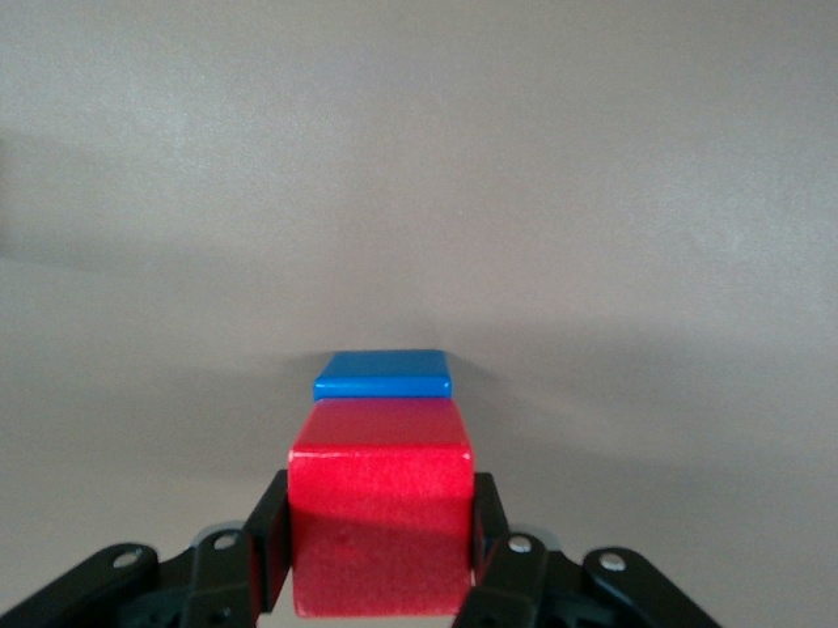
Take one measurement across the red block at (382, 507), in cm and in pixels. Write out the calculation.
Physical span: about 4.9 cm
Endpoints: (291, 507), (470, 507)
Span in the image = 470 - 291 = 179 px
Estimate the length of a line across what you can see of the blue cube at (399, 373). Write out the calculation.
Physical span: about 4.8 cm
Endpoints: (318, 376), (447, 372)
Span in the image = sqrt((447 - 318)^2 + (376 - 372)^2) = 129 px
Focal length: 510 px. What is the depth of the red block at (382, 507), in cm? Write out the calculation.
Distance = focal length * physical span / span in the image = 510 * 4.9 / 179 = 14.0 cm
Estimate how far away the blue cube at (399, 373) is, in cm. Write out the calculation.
Distance = focal length * physical span / span in the image = 510 * 4.8 / 129 = 19.0 cm
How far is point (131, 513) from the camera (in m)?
0.238
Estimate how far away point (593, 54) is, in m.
0.210
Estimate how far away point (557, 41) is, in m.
0.210
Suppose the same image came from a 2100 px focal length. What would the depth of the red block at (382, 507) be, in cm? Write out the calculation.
Distance = focal length * physical span / span in the image = 2100 * 4.9 / 179 = 57.5 cm
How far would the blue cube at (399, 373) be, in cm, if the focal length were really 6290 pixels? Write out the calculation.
Distance = focal length * physical span / span in the image = 6290 * 4.8 / 129 = 234.0 cm
